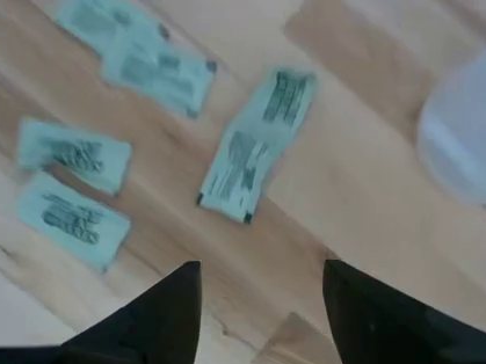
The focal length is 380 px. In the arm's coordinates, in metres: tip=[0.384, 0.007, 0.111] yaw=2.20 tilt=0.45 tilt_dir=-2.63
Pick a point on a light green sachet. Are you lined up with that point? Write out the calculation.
Light green sachet: at (86, 227)
Spot straight below the gripper: (238, 262)
Error right in the image ≈ -0.088 m
Error up in the image ≈ 0.020 m
Image right, in the arm's axes = (cos(yaw), sin(yaw)) = (cos(2.20), sin(2.20)) = (-0.589, 0.808)
Image up, in the arm's axes = (-sin(yaw), cos(yaw)) = (-0.808, -0.589)
Move = error right × image right + error up × image up = -0.088 × (-0.589, 0.808) + 0.020 × (-0.808, -0.589) = (0.036, -0.083) m
Target = tip + move = (0.384, 0.007) + (0.036, -0.083) = (0.420, -0.076) m
Distance to move = √(0.036² + (-0.083)²) = 0.090 m
Lined up (within 0.02 m)? 0.090 ≥ 0.02, so no
